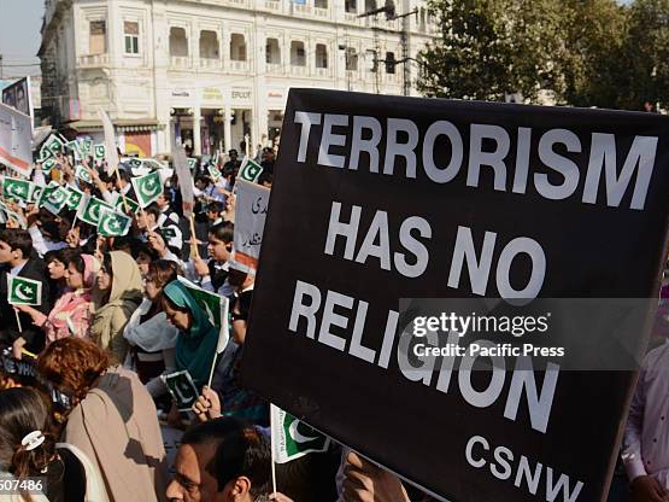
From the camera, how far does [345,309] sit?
6.21 feet

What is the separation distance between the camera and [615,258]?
1.38 m

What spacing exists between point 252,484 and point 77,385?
3.76 feet

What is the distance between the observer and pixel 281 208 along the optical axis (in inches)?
81.2

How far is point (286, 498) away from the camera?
2.24 metres

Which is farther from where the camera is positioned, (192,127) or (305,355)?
(192,127)

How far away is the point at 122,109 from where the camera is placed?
3941cm

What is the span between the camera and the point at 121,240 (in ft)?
20.3

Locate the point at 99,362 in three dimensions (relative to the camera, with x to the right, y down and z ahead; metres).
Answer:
(-1.02, 0.48, 3.00)

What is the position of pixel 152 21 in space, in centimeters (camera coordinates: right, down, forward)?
(-1050, -1325, 4000)

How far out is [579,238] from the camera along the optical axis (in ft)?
4.75

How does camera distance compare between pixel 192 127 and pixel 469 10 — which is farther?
pixel 192 127

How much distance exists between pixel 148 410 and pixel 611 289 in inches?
85.1

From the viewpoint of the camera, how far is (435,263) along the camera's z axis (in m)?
1.69

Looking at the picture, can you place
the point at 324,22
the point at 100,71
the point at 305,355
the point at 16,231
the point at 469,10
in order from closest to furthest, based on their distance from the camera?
the point at 305,355, the point at 16,231, the point at 469,10, the point at 100,71, the point at 324,22

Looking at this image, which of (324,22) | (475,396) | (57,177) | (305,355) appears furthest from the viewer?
(324,22)

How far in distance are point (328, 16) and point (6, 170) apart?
37776 mm

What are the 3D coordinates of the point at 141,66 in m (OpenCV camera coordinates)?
(-11.10, -10.57, 39.88)

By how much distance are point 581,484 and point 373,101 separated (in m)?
1.04

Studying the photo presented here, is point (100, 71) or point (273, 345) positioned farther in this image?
point (100, 71)

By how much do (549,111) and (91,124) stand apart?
40361 millimetres

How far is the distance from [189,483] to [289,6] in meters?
47.5

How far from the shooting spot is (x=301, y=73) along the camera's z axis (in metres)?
47.5
